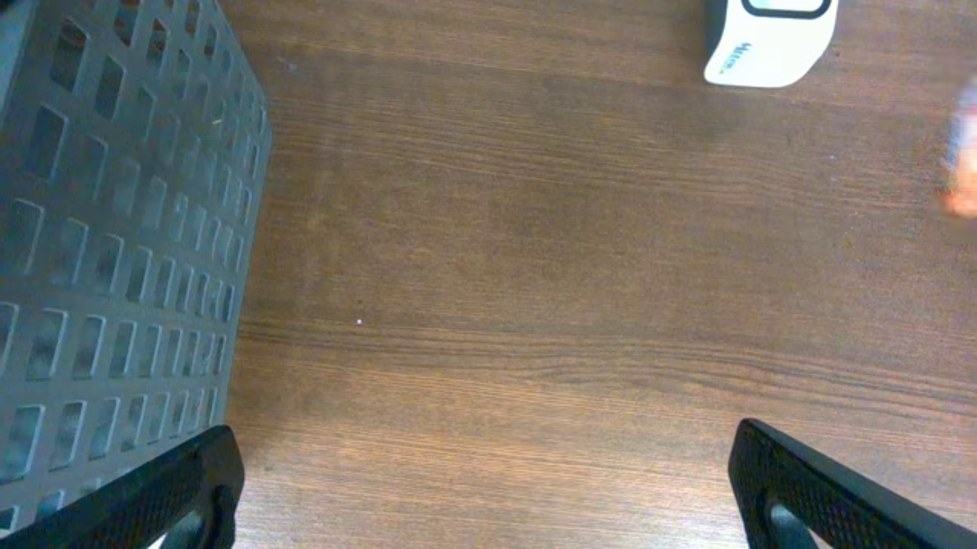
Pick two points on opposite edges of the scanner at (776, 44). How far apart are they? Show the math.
Real size ≈ 9.5 cm
Opposite edges: (709, 44), (829, 44)
Size in the image = 829 - 709 = 120 px
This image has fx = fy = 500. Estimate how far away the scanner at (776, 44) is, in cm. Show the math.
Distance = focal length × real size / size in the image = 500 × 9.5 / 120 = 39.6 cm
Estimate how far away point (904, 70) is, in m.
0.467
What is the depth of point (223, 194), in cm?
34.4
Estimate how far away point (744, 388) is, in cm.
40.4
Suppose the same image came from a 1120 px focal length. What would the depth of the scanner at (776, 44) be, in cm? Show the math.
Distance = focal length × real size / size in the image = 1120 × 9.5 / 120 = 88.7 cm
